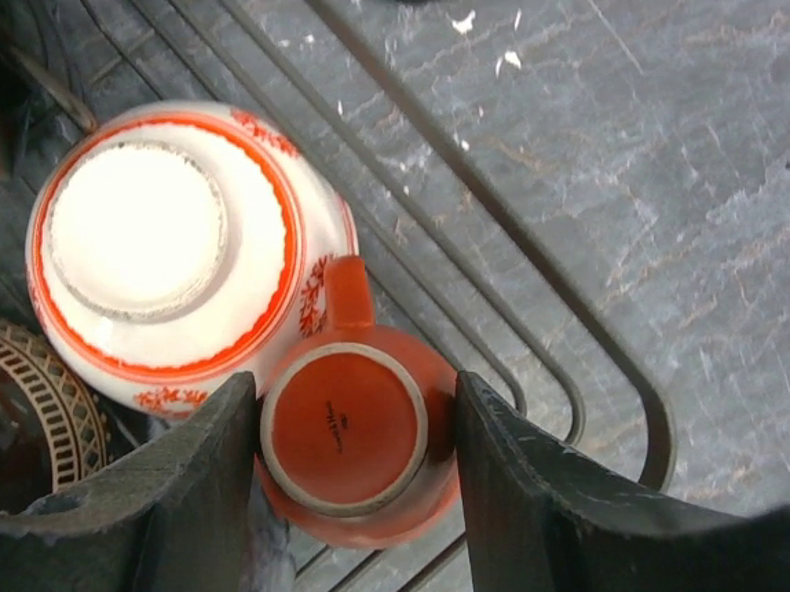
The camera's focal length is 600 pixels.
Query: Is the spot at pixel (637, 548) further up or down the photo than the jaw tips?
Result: down
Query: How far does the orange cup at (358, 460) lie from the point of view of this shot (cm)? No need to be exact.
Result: 12 centimetres
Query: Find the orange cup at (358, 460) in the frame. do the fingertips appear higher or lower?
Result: higher
